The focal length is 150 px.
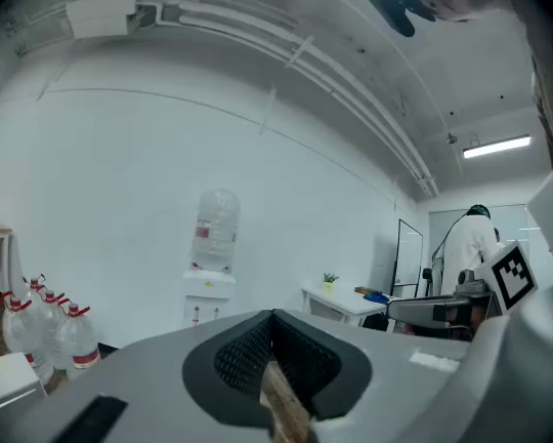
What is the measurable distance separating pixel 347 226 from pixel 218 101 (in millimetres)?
1870

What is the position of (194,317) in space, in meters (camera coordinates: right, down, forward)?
(-0.471, 0.546, 0.725)

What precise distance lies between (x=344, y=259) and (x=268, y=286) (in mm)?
948

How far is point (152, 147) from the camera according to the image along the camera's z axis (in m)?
0.916

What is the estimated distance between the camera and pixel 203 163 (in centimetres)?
108.7

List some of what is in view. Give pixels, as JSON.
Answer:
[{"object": "water dispenser", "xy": [214, 265]}]

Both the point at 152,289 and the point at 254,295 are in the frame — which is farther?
the point at 254,295

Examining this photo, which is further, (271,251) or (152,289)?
(271,251)

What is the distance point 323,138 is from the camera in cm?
168.9

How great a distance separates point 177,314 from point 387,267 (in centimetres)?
277.8

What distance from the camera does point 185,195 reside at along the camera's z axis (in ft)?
3.320

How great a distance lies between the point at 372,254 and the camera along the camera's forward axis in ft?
6.295

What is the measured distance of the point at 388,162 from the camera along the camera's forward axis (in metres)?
2.443

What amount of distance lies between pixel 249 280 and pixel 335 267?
94.9 cm

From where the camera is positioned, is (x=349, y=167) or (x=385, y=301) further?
(x=349, y=167)

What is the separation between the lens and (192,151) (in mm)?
1055

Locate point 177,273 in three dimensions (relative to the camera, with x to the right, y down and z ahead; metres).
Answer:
(-0.689, 0.357, 0.928)

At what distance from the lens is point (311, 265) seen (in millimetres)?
1436
